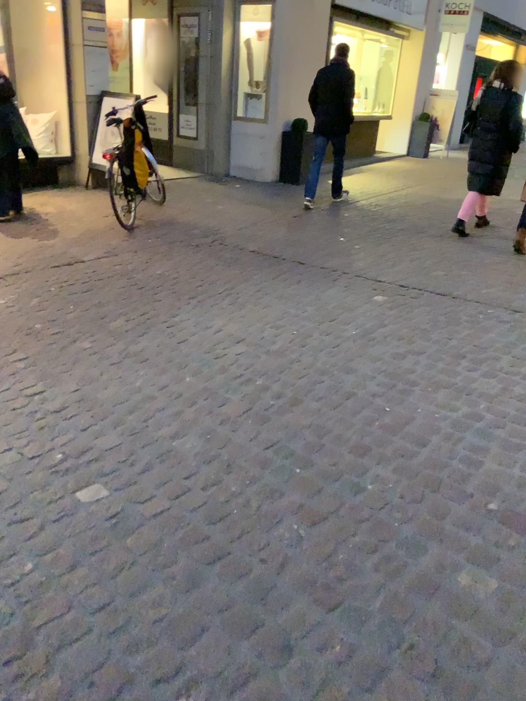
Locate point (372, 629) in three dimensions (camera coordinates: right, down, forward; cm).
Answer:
(28, 73, 147)

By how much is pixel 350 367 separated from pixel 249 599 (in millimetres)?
1570

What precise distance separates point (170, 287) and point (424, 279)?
1.89 m

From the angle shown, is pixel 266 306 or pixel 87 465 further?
pixel 266 306

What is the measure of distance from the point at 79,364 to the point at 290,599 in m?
1.81

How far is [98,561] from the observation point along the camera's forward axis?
167 cm

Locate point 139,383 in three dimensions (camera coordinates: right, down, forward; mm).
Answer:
(-580, 193, 2750)

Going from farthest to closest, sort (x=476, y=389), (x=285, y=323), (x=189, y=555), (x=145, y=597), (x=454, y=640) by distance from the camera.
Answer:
(x=285, y=323) → (x=476, y=389) → (x=189, y=555) → (x=145, y=597) → (x=454, y=640)

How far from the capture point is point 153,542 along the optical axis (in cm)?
175

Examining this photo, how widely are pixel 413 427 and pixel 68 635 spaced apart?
151cm

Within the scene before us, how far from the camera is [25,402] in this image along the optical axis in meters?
2.56

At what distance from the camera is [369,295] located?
156 inches

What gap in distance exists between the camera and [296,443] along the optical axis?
2268mm

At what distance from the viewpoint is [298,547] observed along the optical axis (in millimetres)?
1729

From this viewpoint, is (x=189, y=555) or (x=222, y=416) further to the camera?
(x=222, y=416)

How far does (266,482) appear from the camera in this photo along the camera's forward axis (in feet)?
6.67

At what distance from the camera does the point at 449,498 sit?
1950mm

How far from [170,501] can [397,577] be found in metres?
0.76

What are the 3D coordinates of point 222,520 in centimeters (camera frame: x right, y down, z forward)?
(-13, 56, 184)

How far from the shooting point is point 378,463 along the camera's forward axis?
215 centimetres

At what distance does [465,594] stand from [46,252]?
4.38 m

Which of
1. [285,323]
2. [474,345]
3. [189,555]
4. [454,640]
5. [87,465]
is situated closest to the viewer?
[454,640]

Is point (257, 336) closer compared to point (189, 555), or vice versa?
point (189, 555)
